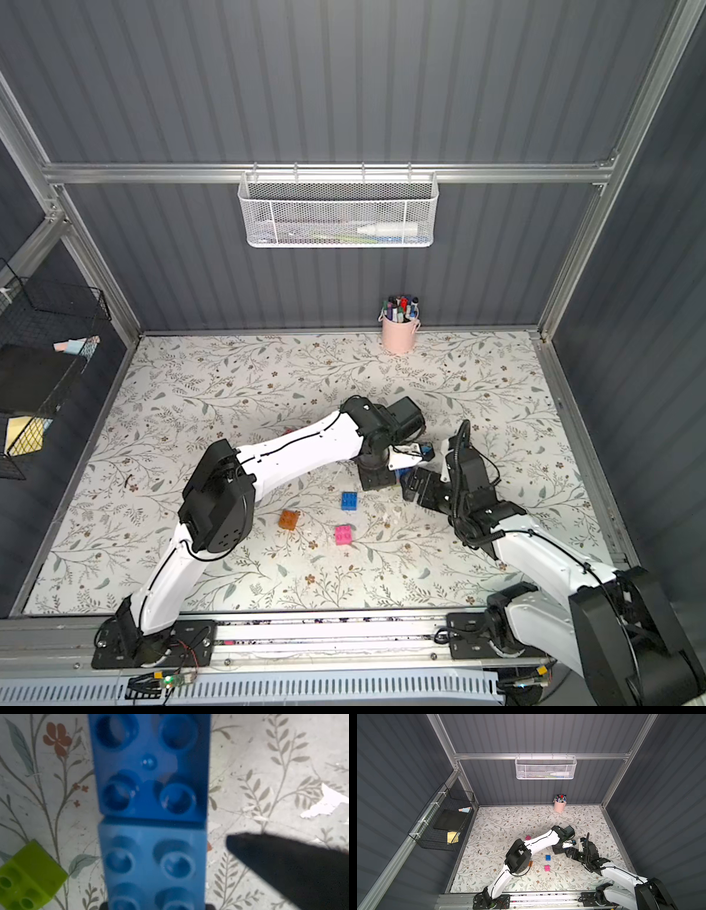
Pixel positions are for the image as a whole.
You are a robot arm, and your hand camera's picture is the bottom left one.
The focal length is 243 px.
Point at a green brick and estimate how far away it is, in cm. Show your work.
Location: (25, 882)
Endpoints: (5, 862), (42, 906)
Size in the image = √((42 − 5)² + (906 − 862)²) = 57 px
Real size ≈ 3.1 cm
Distance = focal length × real size / size in the image = 243 × 3.1 / 57 = 13.2 cm
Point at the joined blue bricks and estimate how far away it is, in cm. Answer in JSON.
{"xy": [153, 796], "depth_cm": 6.6}
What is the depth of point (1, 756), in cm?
13.4
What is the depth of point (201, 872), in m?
0.070
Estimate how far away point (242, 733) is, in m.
0.115
